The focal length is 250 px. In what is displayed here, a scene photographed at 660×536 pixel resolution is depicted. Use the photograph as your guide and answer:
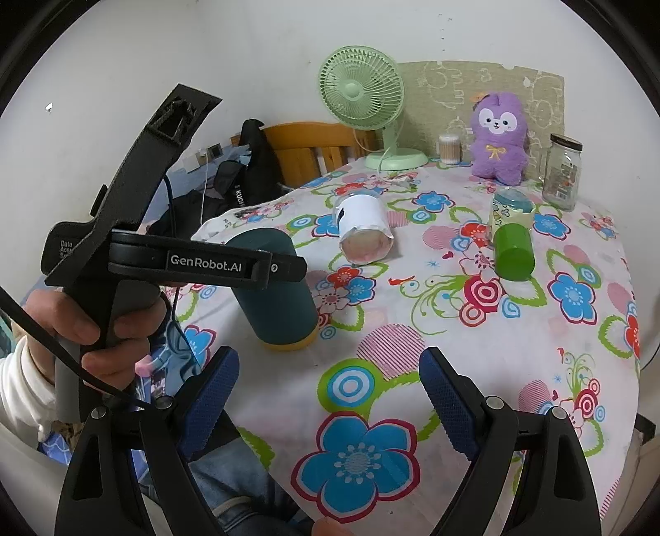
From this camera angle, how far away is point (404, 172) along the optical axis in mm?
553

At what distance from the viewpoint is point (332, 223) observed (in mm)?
416

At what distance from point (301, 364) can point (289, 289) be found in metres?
0.075

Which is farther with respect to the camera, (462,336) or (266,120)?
(266,120)

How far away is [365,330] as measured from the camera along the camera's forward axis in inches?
9.49

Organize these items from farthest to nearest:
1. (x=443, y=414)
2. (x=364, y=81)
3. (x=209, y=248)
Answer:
(x=364, y=81) > (x=209, y=248) > (x=443, y=414)

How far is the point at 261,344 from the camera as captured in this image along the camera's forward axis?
0.829 ft

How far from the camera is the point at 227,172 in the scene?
1.023 metres

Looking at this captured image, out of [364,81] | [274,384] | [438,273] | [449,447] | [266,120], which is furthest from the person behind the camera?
[266,120]

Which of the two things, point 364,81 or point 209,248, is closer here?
point 209,248

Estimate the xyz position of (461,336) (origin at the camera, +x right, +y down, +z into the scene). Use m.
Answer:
(0.123, 0.051, 0.208)

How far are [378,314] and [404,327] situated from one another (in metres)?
0.032

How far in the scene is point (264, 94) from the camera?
35.70 inches

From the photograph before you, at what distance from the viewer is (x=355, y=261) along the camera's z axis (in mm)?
308

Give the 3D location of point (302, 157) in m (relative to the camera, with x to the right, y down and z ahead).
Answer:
(-0.113, -0.526, 0.980)

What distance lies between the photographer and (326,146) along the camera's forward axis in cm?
84.7

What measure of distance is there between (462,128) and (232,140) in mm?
1306

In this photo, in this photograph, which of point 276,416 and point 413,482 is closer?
point 413,482

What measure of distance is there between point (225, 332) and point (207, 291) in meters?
0.101

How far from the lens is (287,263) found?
17.2 cm

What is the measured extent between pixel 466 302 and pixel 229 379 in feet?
0.757

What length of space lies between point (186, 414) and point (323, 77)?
66.5cm

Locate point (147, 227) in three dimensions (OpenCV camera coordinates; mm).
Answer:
(-951, -282, 1060)
